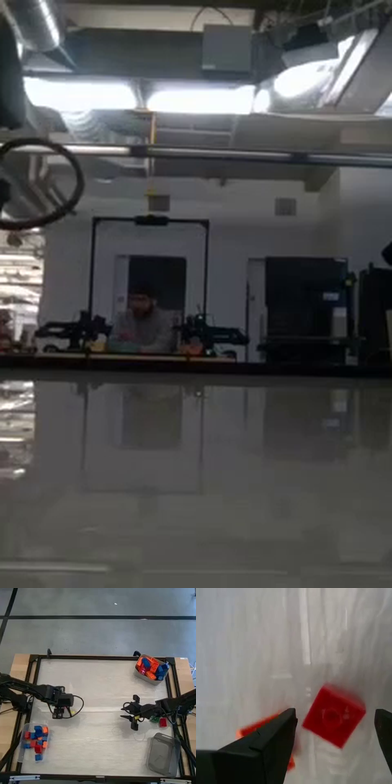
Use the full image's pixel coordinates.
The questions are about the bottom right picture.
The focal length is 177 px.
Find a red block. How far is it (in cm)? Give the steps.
Pixel: (333, 716)
Edge pixels: (321, 737), (347, 692)
Apparent span = sqrt((347 - 321)^2 + (737 - 692)^2) = 52 px
Actual span ≈ 3.8 cm
Distance = focal length * actual span / apparent span = 177 * 3.8 / 52 = 12.9 cm
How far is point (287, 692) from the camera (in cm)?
14.1
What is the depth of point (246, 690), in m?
0.149
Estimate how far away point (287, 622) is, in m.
0.129
